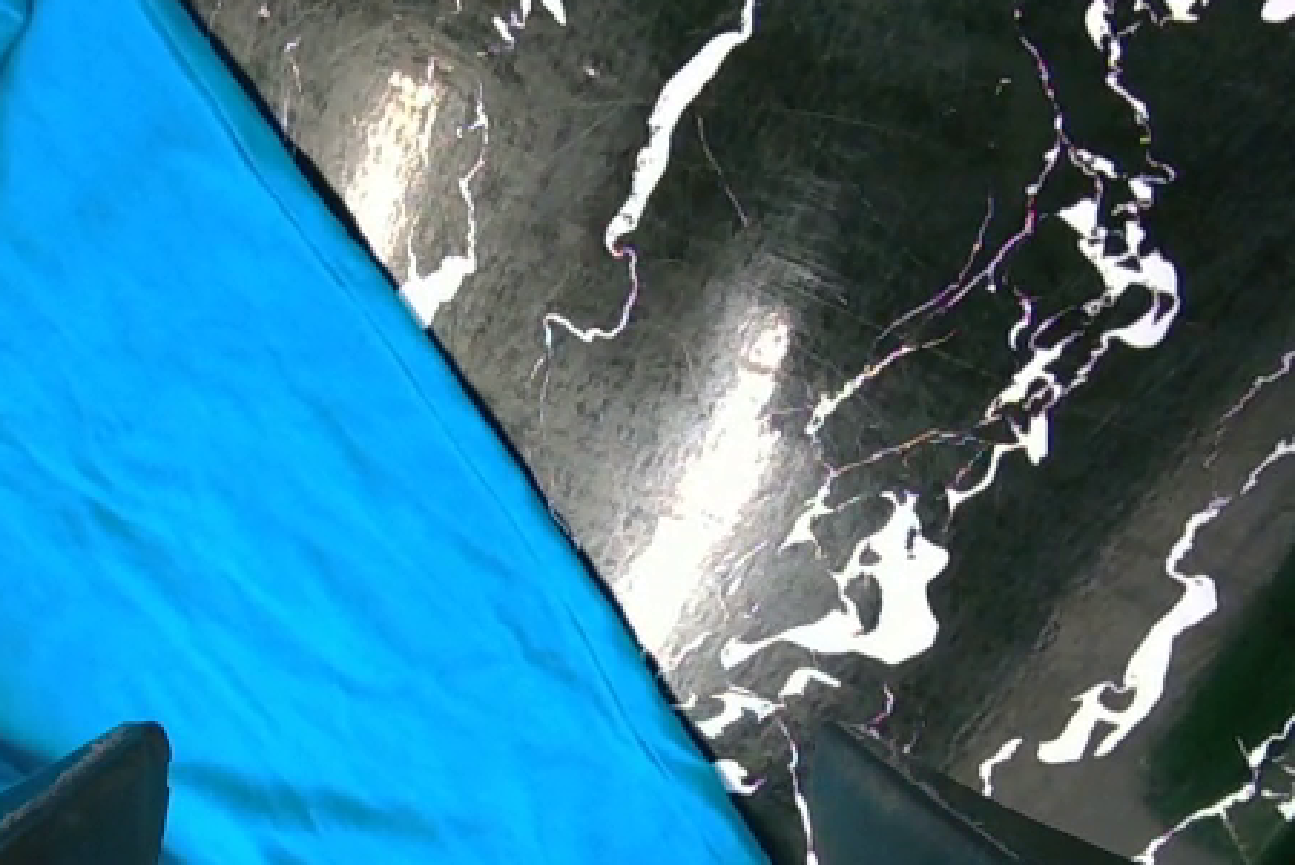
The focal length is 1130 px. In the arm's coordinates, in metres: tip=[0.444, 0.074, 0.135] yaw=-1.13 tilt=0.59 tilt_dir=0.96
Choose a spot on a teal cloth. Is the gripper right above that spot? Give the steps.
Teal cloth: pixel (87, 443)
Where the gripper would land: (664, 498)
Gap right in the picture ≈ -0.159 m
Gap up in the picture ≈ 0.002 m
Picture right, in the arm's axes = (cos(yaw), sin(yaw)) = (cos(-1.13), sin(-1.13)) = (0.427, -0.904)
Picture up, in the arm's axes = (-sin(yaw), cos(yaw)) = (0.904, 0.427)
Move = gap right × picture right + gap up × picture up = -0.159 × (0.427, -0.904) + 0.002 × (0.904, 0.427) = (-0.066, 0.145) m
Goal = tip + move = (0.444, 0.074) + (-0.066, 0.145) = (0.378, 0.219) m
Distance to move = √((-0.066)² + 0.145²) = 0.159 m
Lined up (within 0.02 m)? 0.159 ≥ 0.02, so no
